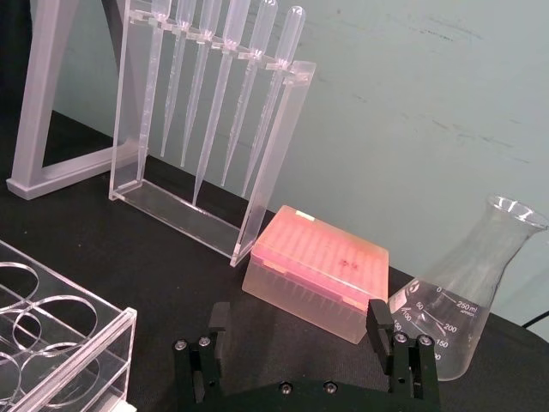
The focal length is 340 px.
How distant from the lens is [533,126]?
545mm

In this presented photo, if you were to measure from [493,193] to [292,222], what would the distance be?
1.566ft

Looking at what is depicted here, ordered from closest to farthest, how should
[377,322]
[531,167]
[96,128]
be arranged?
[377,322] < [531,167] < [96,128]

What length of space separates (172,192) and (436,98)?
465mm

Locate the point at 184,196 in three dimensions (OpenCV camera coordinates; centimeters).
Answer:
(-10.6, -1.2, 40.1)

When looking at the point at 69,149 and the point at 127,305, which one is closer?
the point at 127,305

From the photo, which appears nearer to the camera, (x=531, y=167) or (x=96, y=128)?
(x=531, y=167)

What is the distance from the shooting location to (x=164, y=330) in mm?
244

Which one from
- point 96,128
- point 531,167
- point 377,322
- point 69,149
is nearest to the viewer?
point 377,322

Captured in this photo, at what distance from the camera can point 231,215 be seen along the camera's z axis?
15.75 inches

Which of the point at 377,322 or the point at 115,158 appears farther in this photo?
the point at 115,158

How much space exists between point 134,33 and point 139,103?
0.06m

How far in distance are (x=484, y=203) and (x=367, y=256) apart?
0.43m

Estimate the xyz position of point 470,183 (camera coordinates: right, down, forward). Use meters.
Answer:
(0.358, -0.042, 0.611)

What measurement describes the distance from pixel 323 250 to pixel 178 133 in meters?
0.57

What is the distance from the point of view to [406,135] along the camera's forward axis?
611 mm

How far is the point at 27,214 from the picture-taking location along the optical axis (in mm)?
303

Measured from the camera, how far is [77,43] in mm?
760

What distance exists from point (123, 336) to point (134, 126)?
0.731ft

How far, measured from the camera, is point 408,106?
591 millimetres

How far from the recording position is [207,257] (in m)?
0.32

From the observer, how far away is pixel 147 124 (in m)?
0.33

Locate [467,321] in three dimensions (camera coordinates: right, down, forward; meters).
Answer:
(0.147, 0.087, 0.254)
